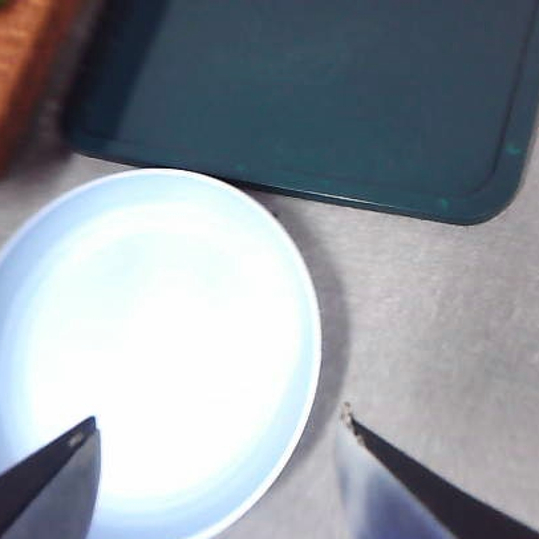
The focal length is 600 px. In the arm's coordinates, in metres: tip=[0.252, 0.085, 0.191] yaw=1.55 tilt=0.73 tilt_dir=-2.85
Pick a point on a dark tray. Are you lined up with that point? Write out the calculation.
Dark tray: at (381, 105)
Where the gripper would land if lowered vertically: (316, 493)
Error right in the picture ≈ 0.045 m
Error up in the picture ≈ 0.198 m
Picture right, in the arm's axes = (cos(yaw), sin(yaw)) = (cos(1.55), sin(1.55)) = (0.021, 1.000)
Picture up, in the arm's axes = (-sin(yaw), cos(yaw)) = (-1.000, 0.021)
Move = error right × picture right + error up × picture up = 0.045 × (0.021, 1.000) + 0.198 × (-1.000, 0.021) = (-0.197, 0.049) m
Target = tip + move = (0.252, 0.085) + (-0.197, 0.049) = (0.055, 0.134) m
Distance to move = √((-0.197)² + 0.049²) = 0.203 m
Lined up (within 0.02 m)? 0.203 ≥ 0.02, so no
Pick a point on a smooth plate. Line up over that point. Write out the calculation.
Smooth plate: at (150, 306)
Where the gripper would land if lowered vertically: (316, 493)
Error right in the picture ≈ -0.087 m
Error up in the picture ≈ 0.100 m
Picture right, in the arm's axes = (cos(yaw), sin(yaw)) = (cos(1.55), sin(1.55)) = (0.021, 1.000)
Picture up, in the arm's axes = (-sin(yaw), cos(yaw)) = (-1.000, 0.021)
Move = error right × picture right + error up × picture up = -0.087 × (0.021, 1.000) + 0.100 × (-1.000, 0.021) = (-0.102, -0.085) m
Target = tip + move = (0.252, 0.085) + (-0.102, -0.085) = (0.150, 0.000) m
Distance to move = √((-0.102)² + (-0.085)²) = 0.133 m
Lined up to begin with (within 0.02 m)? 0.133 ≥ 0.02, so no
